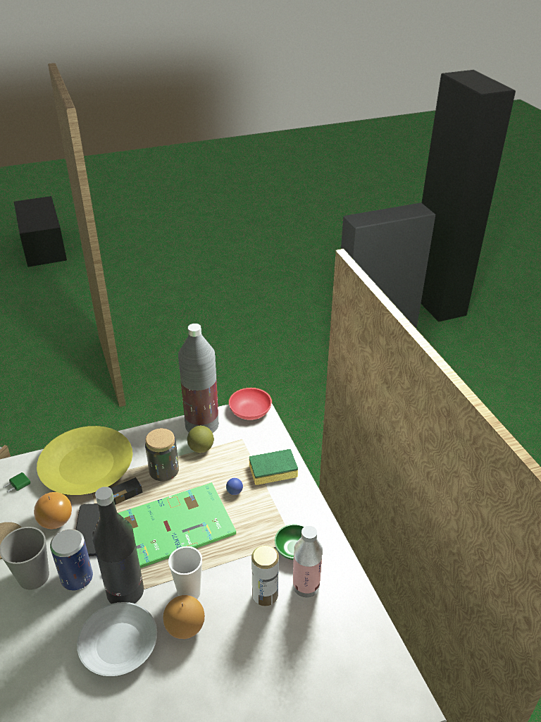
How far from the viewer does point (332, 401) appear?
195.1cm

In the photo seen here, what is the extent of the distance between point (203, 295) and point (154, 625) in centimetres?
281.8

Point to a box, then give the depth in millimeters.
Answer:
(126,491), 1594 millimeters

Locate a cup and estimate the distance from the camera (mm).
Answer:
(186, 565), 1400 mm

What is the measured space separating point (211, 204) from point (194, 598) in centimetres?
392.8

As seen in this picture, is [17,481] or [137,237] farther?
[137,237]

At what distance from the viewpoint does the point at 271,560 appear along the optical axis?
132.1 cm

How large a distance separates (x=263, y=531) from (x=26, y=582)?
0.500 meters

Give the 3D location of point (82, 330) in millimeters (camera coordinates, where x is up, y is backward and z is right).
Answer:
(165, -3728, -1014)

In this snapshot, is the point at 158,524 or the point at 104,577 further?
the point at 158,524

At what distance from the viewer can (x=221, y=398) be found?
3.304 meters

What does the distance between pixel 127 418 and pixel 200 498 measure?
1.670 metres

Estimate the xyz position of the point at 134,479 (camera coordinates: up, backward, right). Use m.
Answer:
(-0.277, -1.623, -0.319)

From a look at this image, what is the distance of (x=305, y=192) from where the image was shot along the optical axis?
507.7 centimetres

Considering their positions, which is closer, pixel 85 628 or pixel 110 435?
pixel 85 628

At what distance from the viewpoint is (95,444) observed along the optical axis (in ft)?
5.702

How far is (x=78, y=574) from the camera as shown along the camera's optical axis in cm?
139.0

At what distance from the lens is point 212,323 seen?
3.784 m

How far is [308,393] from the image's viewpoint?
3.330m
